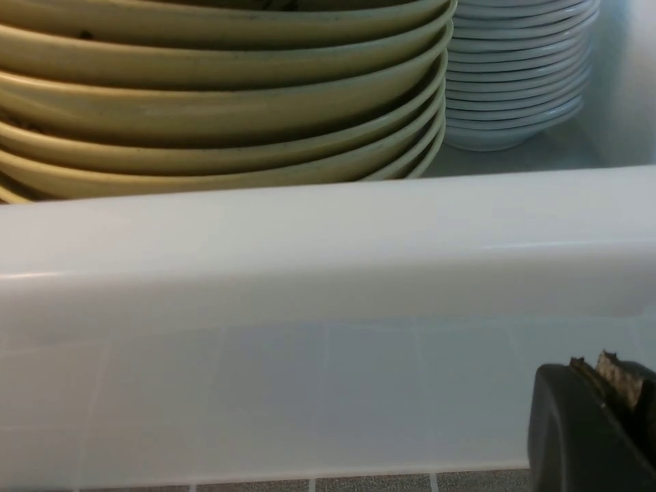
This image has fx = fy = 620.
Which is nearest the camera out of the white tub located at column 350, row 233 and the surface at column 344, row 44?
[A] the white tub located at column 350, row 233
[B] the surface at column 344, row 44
A
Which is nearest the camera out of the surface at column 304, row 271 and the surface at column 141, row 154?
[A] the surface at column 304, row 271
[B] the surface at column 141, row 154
A
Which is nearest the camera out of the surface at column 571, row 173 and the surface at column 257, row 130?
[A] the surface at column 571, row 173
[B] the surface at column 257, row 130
A
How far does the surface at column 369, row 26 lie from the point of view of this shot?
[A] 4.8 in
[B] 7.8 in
B
